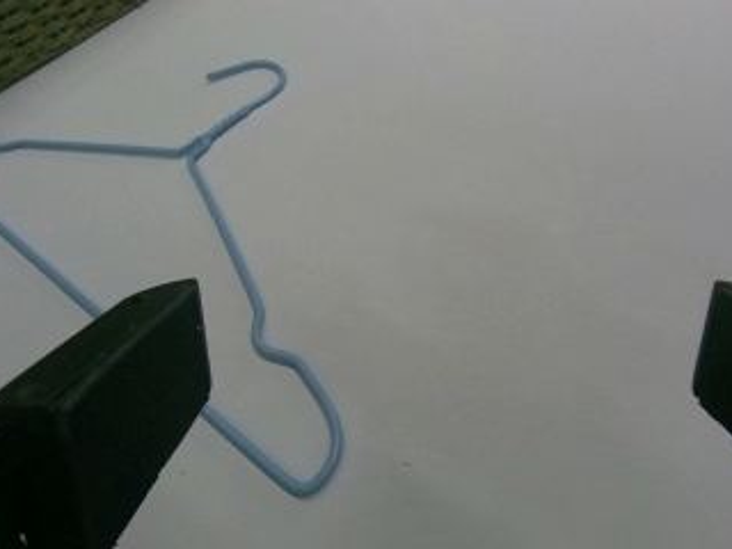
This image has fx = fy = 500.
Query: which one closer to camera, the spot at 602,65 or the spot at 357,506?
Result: the spot at 357,506
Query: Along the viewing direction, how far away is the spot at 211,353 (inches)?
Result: 9.3 inches
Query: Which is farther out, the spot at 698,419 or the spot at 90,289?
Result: the spot at 90,289
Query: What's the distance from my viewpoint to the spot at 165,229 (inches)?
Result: 11.3 inches
